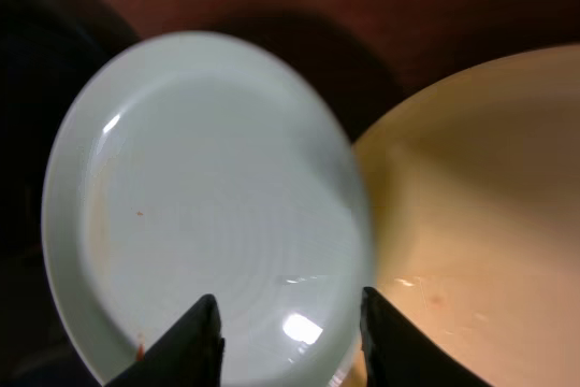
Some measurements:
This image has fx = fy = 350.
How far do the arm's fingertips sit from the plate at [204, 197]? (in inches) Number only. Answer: 4.1
